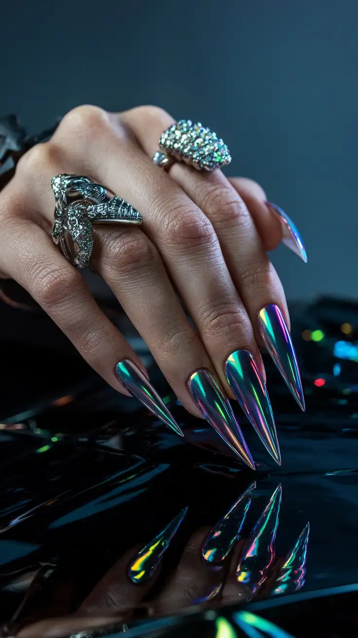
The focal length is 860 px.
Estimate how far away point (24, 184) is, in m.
0.308
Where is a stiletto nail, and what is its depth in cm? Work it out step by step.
Location: (253, 398)
Edges: (235, 351), (280, 464)
Apparent size = sqrt((280 - 235)^2 + (464 - 351)^2) = 122 px
Actual size ≈ 3.5 cm
Depth = focal length * actual size / apparent size = 860 * 3.5 / 122 = 24.7 cm
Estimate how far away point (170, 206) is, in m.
0.276
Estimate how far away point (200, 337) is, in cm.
26.1
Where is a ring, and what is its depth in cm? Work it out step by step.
Location: (84, 214)
Edges: (66, 258), (98, 184)
Apparent size = sqrt((98 - 66)^2 + (258 - 184)^2) = 81 px
Actual size ≈ 2.6 cm
Depth = focal length * actual size / apparent size = 860 * 2.6 / 81 = 27.6 cm
